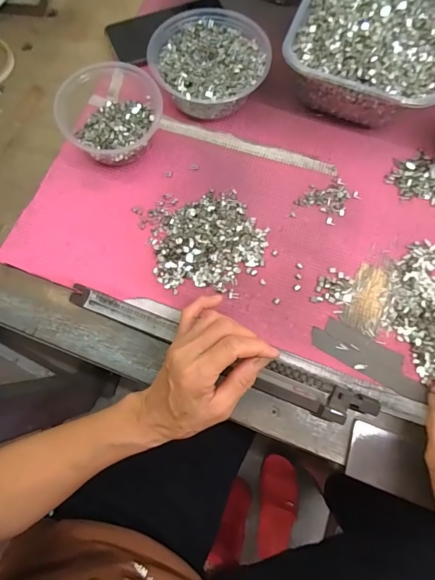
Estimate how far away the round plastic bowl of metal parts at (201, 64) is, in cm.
46.1
